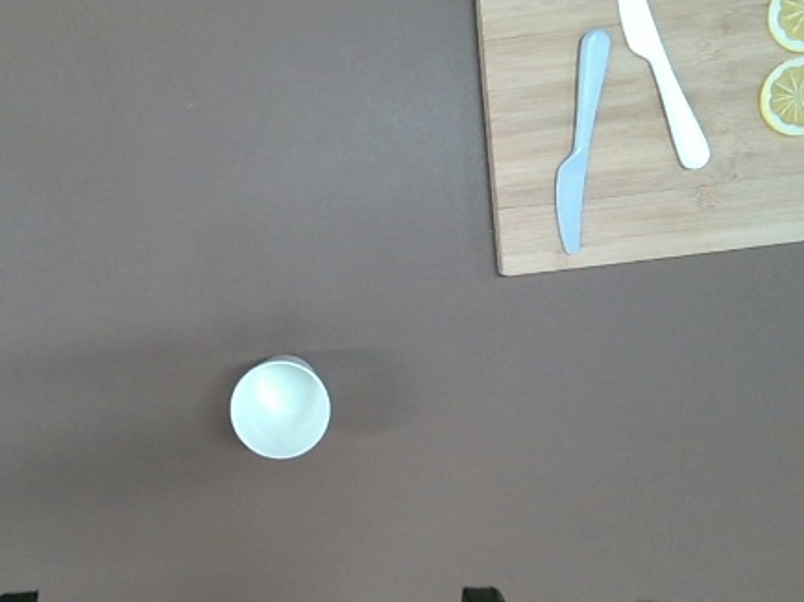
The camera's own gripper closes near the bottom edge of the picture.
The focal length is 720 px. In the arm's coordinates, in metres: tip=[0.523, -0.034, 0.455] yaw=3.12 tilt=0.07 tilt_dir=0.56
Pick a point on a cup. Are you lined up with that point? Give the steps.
Cup: at (280, 410)
Where the gripper would land: (313, 327)
Offset right in the picture ≈ -0.026 m
Offset up in the picture ≈ -0.058 m
Picture right, in the arm's axes = (cos(yaw), sin(yaw)) = (cos(3.12), sin(3.12)) = (-1.000, 0.022)
Picture up, in the arm's axes = (-sin(yaw), cos(yaw)) = (-0.022, -1.000)
Move = offset right * picture right + offset up * picture up = -0.026 * (-1.000, 0.022) + (-0.058) * (-0.022, -1.000) = (0.027, 0.057) m
New position = tip + move = (0.523, -0.034) + (0.027, 0.057) = (0.550, 0.023) m
Length of the move = sqrt(0.027^2 + 0.057^2) = 0.063 m
Lined up (within 0.02 m)? 0.063 >= 0.02, so no
